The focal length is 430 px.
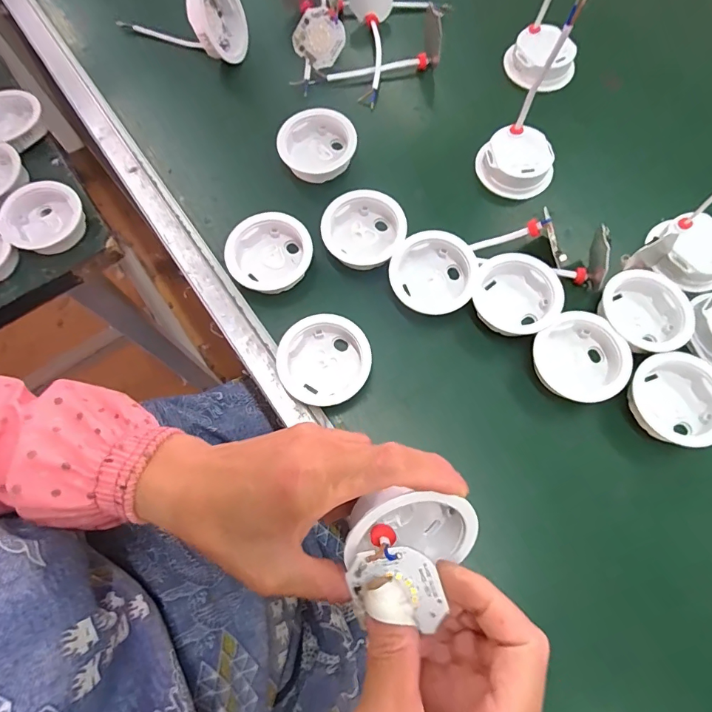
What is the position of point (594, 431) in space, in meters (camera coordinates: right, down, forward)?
(0.189, 0.060, 0.337)

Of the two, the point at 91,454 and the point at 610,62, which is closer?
the point at 91,454

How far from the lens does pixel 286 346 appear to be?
0.342 m

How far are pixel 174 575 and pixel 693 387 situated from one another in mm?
446

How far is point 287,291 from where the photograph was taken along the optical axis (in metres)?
0.380

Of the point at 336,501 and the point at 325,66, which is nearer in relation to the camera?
the point at 336,501

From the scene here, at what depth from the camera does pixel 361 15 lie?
48.6 centimetres

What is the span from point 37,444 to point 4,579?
64mm

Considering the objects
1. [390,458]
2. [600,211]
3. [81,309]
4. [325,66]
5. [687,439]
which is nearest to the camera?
[390,458]

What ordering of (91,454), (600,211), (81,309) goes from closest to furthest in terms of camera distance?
(91,454) → (600,211) → (81,309)

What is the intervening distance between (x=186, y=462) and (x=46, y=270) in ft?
0.998

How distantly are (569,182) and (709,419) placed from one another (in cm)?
31.7

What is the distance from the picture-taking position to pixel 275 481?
202mm

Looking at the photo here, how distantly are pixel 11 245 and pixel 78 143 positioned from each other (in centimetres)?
49.4

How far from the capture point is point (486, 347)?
1.191ft

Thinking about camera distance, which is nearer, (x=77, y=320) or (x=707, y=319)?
(x=707, y=319)

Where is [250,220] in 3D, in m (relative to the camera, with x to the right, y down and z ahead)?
(-0.092, -0.117, 0.375)

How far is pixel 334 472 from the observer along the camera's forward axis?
19.8 centimetres

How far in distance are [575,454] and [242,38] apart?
53.3cm

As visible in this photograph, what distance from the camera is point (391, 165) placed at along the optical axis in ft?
1.681

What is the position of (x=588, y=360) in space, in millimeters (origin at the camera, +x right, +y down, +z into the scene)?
(194, 4, 354)

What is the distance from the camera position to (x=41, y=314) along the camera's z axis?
42.62 inches

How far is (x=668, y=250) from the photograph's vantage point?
36.8cm
